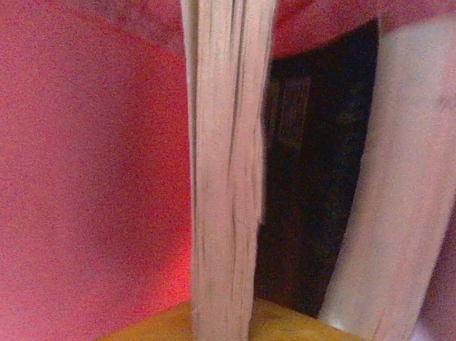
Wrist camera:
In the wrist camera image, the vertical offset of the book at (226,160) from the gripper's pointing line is 5 cm up.
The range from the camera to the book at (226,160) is 6 cm.
